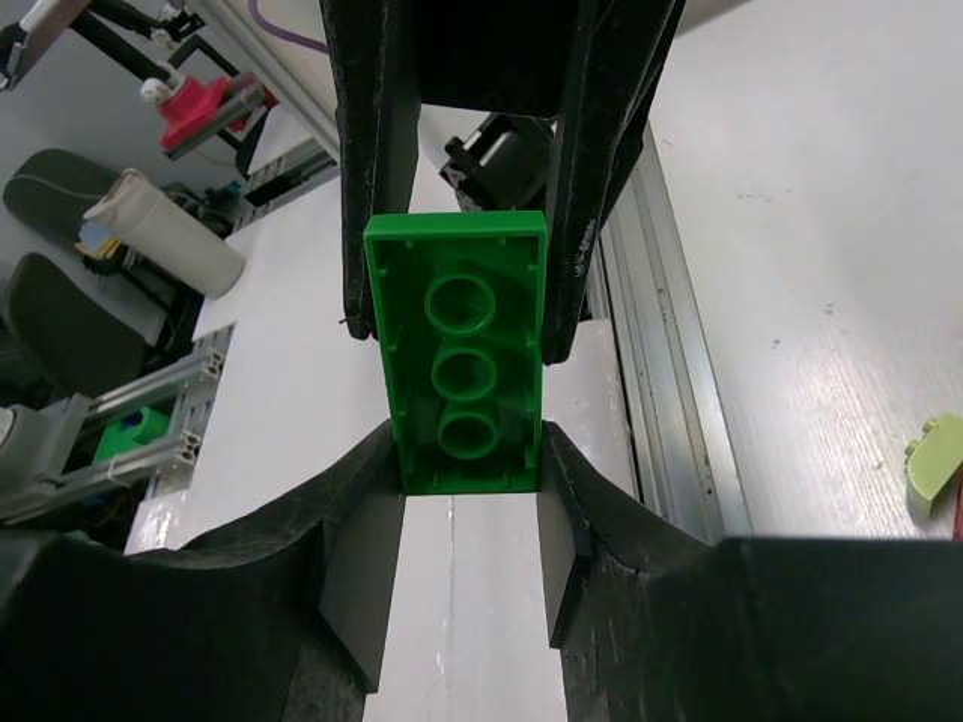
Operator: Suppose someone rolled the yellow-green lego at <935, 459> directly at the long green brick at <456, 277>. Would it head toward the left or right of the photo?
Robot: left
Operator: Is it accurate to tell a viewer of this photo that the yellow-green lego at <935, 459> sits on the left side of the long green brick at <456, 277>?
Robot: no
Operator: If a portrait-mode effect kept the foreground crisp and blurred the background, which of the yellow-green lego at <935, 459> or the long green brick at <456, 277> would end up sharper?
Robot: the long green brick
